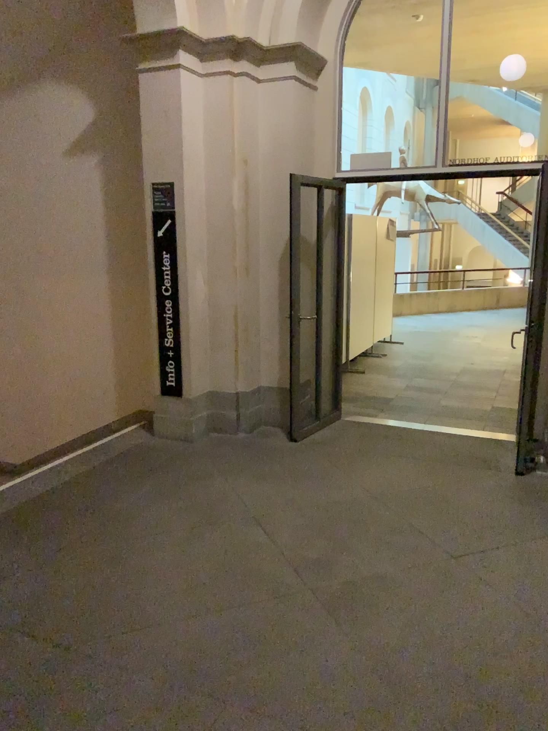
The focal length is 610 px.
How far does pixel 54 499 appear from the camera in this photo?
3.92m

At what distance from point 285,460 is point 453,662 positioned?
2.32 metres

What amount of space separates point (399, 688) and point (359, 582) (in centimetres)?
71

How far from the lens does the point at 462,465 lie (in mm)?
4445

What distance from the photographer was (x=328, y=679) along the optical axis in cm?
233

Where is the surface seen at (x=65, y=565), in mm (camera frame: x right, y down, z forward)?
(-1080, 1041, 3135)

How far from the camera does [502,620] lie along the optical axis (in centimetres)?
269

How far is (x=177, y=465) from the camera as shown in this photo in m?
4.51

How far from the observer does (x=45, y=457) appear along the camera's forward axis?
468 cm

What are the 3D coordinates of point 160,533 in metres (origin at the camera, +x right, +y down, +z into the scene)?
(-0.66, 0.97, 3.47)

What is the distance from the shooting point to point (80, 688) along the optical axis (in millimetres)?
2297

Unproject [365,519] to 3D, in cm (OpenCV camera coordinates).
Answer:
(54, 94, 364)

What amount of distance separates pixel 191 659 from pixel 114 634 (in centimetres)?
39

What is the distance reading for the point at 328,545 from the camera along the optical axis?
335 cm

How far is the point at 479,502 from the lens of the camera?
3.85 m

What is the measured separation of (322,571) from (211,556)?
597mm

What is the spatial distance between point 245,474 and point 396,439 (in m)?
1.38
